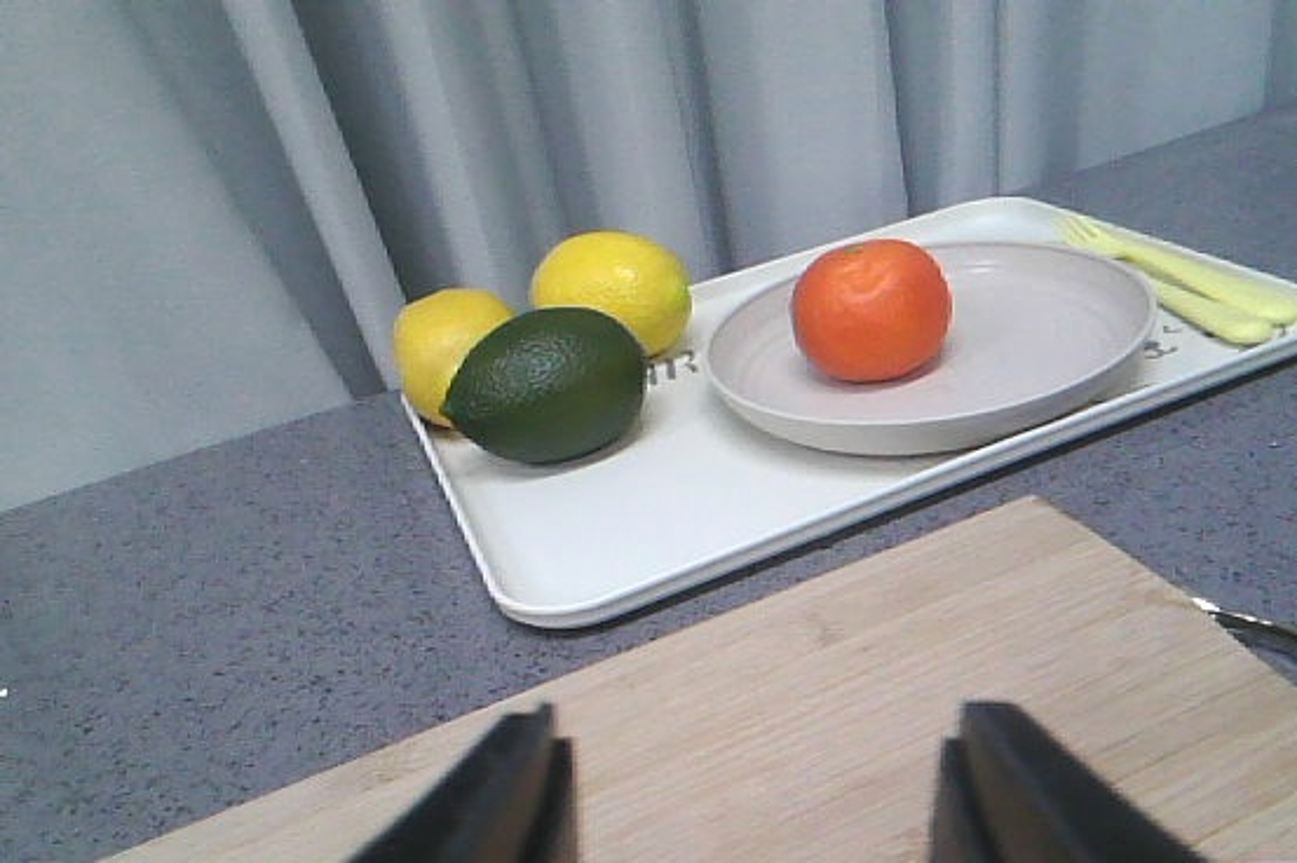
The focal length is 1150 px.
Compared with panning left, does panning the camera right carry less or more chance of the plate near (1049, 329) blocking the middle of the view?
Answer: more
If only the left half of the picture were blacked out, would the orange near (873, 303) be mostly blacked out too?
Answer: no
